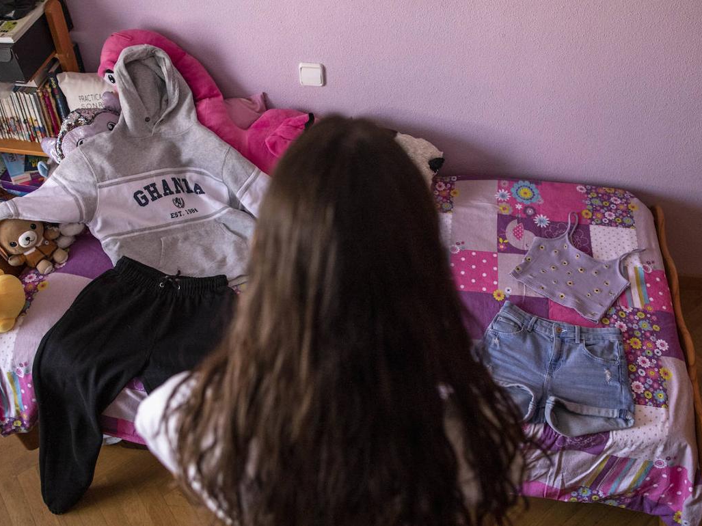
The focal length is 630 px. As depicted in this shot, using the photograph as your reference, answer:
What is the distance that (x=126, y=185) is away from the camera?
1811 millimetres

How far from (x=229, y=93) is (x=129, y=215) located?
1.84ft

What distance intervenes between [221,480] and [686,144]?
1.76 m

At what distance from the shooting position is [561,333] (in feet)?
5.37

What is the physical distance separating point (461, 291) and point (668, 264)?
0.66 metres

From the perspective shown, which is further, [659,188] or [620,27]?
[659,188]

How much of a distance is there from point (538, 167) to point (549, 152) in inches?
2.6

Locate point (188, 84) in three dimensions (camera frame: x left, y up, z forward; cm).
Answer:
(51, 56, 198)

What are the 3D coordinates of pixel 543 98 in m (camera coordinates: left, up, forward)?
(-0.58, 0.50, 1.89)

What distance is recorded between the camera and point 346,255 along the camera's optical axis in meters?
0.61

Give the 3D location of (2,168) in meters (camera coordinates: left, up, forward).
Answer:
(1.21, 0.33, 2.22)

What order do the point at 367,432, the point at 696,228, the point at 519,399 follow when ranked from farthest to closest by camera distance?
the point at 696,228 → the point at 519,399 → the point at 367,432

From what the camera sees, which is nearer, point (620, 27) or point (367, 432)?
point (367, 432)

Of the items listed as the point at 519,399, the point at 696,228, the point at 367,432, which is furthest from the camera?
the point at 696,228

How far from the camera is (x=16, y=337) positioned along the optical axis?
164 cm

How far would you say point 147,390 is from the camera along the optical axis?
1.56m

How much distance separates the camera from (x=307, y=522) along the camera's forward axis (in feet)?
2.49

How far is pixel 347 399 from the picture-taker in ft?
2.24

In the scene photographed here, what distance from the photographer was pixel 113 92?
198 centimetres

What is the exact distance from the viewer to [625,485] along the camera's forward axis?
1.51 meters

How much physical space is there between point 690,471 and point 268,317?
4.24 feet

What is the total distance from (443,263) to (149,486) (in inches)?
56.5

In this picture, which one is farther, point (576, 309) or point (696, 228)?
point (696, 228)
